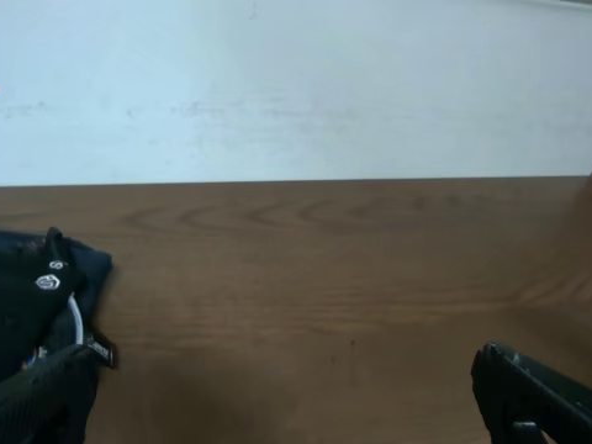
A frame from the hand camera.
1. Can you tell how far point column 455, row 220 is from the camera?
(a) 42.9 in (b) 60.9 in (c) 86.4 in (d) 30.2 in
d
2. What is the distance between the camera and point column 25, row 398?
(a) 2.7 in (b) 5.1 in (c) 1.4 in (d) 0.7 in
a
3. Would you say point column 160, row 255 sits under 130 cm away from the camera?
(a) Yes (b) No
a
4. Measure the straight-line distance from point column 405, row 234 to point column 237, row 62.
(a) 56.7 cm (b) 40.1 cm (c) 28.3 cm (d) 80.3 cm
b
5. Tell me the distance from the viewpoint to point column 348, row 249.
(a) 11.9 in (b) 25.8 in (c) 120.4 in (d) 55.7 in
b
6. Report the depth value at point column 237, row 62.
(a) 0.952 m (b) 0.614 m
b
